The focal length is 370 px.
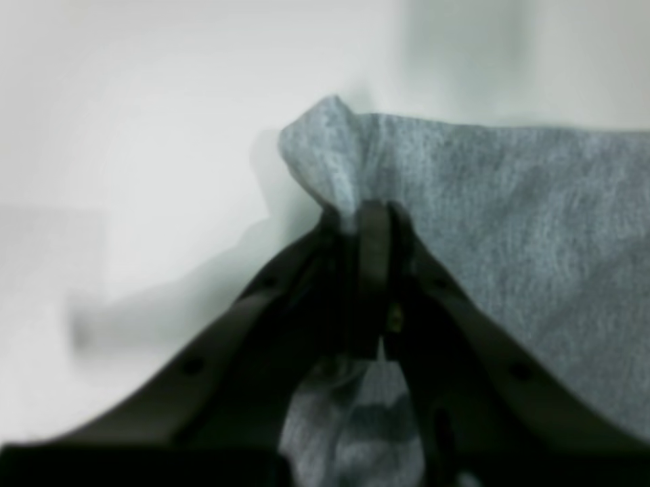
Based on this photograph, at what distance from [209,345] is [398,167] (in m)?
0.085

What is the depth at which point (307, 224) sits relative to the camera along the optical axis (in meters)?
0.134

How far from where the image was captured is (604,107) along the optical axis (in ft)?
0.470

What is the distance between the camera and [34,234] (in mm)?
125

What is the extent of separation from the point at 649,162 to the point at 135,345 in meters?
0.219

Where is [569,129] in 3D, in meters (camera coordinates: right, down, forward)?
(0.101, -0.047, 0.142)

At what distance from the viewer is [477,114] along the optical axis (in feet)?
0.447

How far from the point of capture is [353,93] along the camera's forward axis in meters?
0.131

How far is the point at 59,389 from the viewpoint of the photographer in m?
0.129

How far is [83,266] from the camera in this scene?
127mm

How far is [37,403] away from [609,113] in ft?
0.787

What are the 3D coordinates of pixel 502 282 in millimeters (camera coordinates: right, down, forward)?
(66, 14, 130)

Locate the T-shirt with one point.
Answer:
[567, 223]

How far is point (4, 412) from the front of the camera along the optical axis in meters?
0.128
